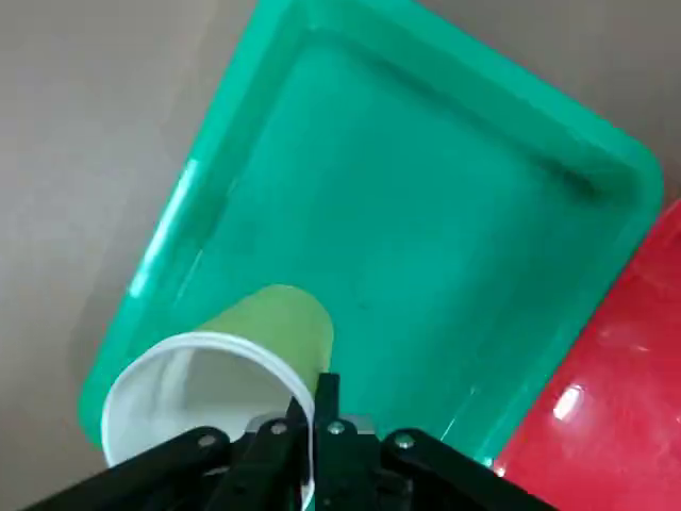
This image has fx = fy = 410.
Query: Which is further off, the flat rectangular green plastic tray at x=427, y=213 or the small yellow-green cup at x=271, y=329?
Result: flat rectangular green plastic tray
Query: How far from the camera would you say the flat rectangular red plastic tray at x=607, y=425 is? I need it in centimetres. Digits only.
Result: 29.6
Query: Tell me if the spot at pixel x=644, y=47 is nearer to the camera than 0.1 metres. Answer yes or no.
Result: no
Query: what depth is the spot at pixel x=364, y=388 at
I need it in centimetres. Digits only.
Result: 29.0
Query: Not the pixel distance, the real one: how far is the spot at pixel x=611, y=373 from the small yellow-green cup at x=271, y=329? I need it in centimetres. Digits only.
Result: 26.5
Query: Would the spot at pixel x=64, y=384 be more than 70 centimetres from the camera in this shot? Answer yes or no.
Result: no
